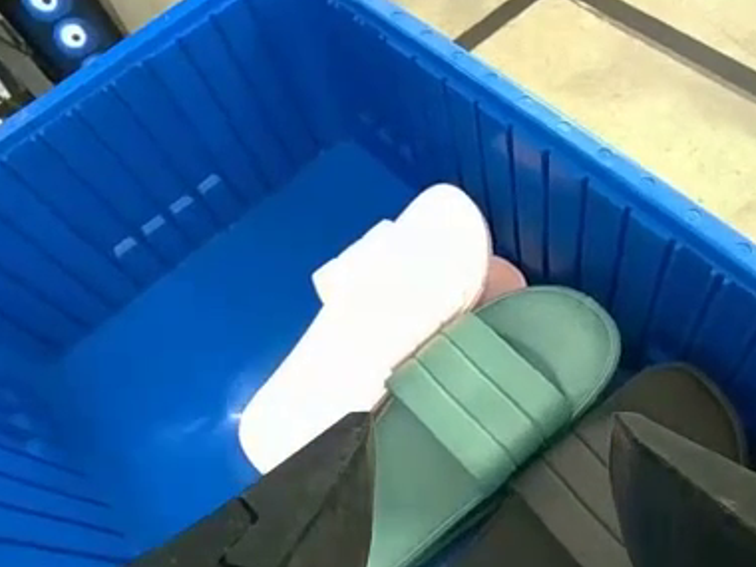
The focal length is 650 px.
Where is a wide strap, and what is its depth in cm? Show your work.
Position in the image: (492, 408)
Edge pixels: (428, 345), (534, 450)
Size in pixels = √((534 - 428)² + (450 - 345)²) = 149 px
Real size ≈ 9.3 cm
Distance from the camera = focal length × real size / size in pixels = 650 × 9.3 / 149 = 40.6 cm
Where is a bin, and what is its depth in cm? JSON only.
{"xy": [66, 301], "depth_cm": 57.7}
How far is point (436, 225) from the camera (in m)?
0.460
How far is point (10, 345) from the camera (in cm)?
56.0
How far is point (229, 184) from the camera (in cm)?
61.7
